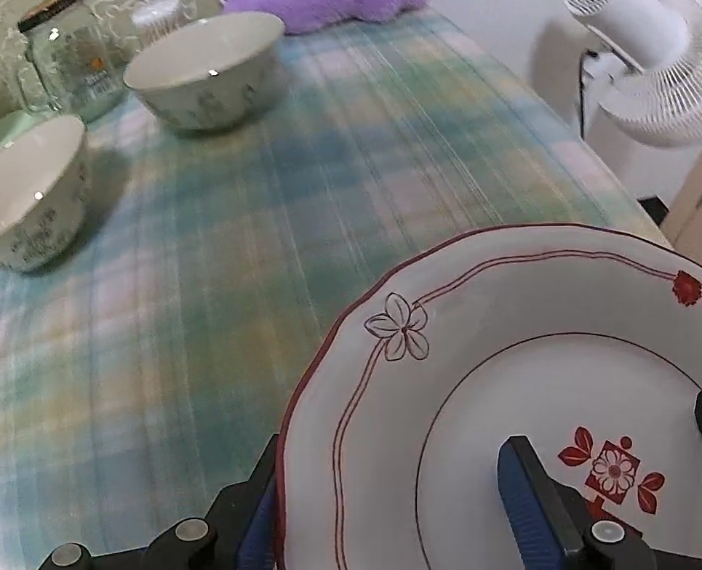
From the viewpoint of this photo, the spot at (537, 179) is 0.272 m away.
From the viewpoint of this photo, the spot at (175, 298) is 0.244 m away.
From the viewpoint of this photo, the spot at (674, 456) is 0.107 m away.
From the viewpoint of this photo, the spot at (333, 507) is 0.090 m away.
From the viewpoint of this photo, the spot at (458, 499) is 0.109 m away.
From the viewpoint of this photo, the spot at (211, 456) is 0.191 m away.
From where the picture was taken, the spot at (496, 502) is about 0.108 m away.
